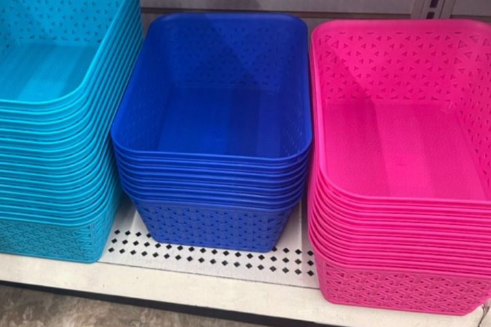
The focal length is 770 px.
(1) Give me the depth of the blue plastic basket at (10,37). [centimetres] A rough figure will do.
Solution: 84
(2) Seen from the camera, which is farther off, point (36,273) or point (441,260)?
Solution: point (36,273)
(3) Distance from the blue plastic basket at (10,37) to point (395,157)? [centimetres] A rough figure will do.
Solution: 43
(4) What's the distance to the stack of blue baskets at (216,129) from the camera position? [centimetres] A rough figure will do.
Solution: 79
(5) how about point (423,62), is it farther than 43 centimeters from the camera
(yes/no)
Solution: yes
